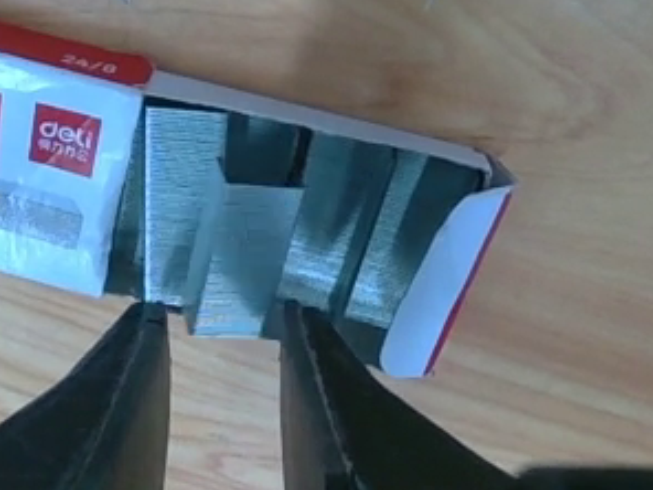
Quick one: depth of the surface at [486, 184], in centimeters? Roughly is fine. 14 centimeters.
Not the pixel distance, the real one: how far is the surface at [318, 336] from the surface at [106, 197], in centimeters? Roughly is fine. 4 centimeters.
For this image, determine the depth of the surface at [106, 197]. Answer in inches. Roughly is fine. 6 inches.
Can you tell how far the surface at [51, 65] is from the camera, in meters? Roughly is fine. 0.13 meters.
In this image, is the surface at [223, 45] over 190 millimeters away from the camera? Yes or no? No.
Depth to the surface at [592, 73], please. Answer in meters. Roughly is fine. 0.14 meters.
